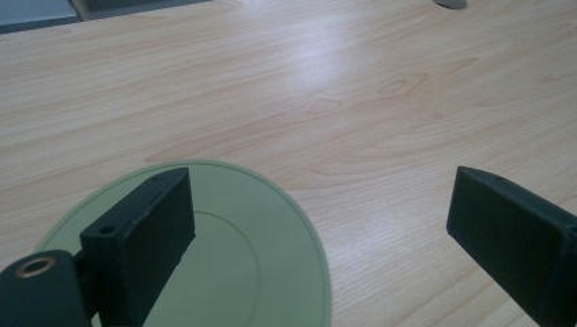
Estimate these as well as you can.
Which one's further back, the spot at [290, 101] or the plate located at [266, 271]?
the spot at [290, 101]

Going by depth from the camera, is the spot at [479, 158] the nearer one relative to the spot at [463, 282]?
no

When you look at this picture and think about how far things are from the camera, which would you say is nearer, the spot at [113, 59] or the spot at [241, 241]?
the spot at [241, 241]

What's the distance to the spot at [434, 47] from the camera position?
about 30.8cm

